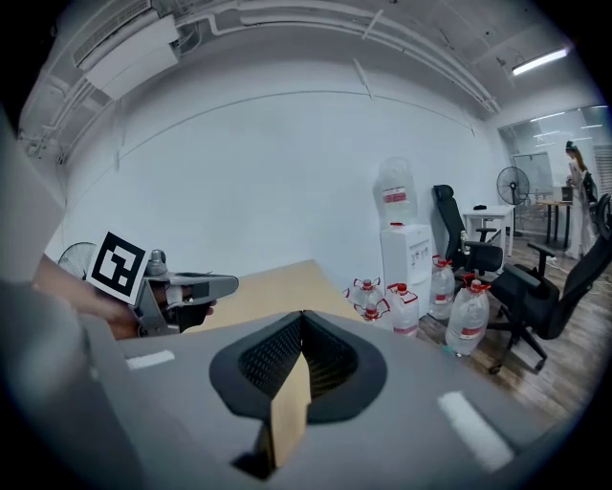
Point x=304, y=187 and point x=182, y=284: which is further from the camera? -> point x=304, y=187
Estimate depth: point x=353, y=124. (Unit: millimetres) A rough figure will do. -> 1010
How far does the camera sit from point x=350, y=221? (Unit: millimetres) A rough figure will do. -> 1102
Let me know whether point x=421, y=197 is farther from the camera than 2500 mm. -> no
